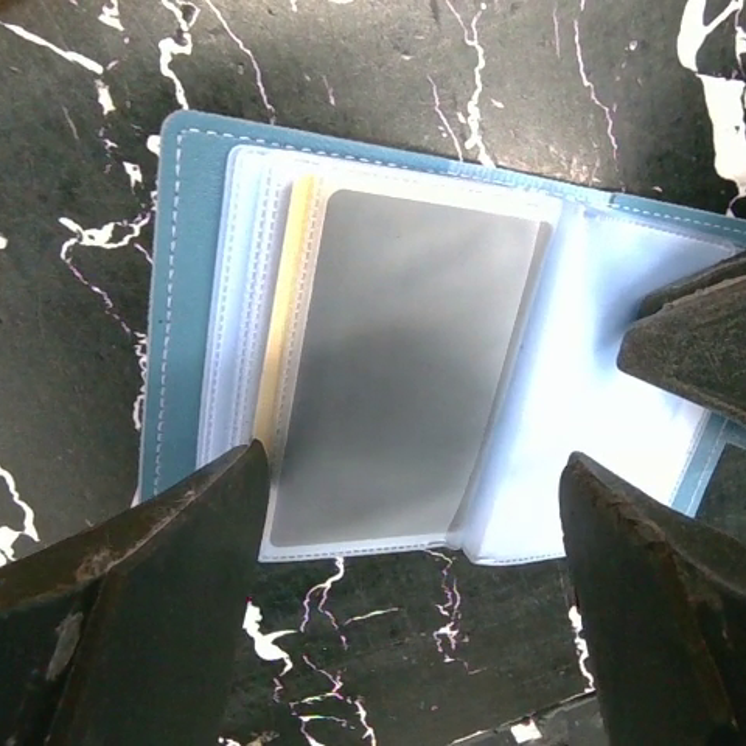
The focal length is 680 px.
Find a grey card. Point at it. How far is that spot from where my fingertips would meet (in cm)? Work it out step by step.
Where the fingertips would meet: pixel (409, 459), depth ≈ 14.9 cm
Grey card: pixel (425, 264), depth ≈ 14.8 cm
Forward = object depth - fingertip depth = 14.8 - 14.9 = -0.1 cm
Right of the fingertips ≈ 0.3 cm
Down from the fingertips ≈ -4.3 cm
Distance = √(forward² + right² + down²) = √((-0.1)² + 0.3² + (-4.3)²) = 4.3 cm
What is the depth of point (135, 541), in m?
0.090
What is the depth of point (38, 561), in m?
0.084
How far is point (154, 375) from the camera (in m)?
0.153
